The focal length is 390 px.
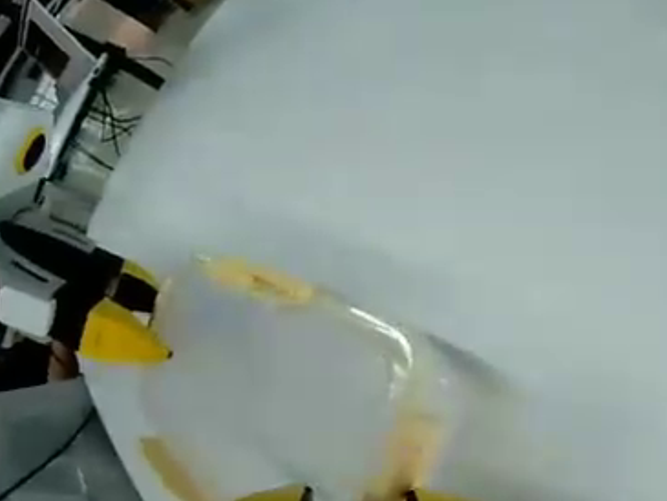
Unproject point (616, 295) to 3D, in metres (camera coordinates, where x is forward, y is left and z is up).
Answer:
(0.143, -0.129, -0.015)

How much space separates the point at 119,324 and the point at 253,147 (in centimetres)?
23.8

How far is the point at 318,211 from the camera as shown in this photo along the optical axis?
0.27 m

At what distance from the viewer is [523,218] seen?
0.606ft

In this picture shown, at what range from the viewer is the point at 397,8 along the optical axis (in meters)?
0.33

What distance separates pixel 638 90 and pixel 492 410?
207mm

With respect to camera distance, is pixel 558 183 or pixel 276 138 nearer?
pixel 558 183

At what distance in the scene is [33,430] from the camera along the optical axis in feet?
1.16

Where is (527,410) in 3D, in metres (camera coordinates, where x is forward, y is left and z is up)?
(0.149, -0.088, -0.069)

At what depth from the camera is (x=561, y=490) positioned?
0.405ft

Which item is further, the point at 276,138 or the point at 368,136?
the point at 276,138

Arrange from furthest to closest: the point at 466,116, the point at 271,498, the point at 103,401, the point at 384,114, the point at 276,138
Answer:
the point at 103,401
the point at 276,138
the point at 384,114
the point at 466,116
the point at 271,498

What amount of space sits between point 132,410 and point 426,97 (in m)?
0.40

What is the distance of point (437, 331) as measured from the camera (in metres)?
0.19

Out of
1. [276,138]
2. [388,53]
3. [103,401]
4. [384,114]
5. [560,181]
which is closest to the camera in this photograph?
[560,181]

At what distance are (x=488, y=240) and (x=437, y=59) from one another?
0.16 metres

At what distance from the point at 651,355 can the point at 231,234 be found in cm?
31.2

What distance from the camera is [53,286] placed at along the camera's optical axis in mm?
165

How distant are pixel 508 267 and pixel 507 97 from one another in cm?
11.6

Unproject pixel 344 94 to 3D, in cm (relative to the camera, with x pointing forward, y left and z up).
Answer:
(31.1, -0.8, 13.4)

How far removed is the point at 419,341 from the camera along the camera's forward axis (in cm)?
19.4

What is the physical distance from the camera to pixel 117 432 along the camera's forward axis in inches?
14.10

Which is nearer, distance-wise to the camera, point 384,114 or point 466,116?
point 466,116
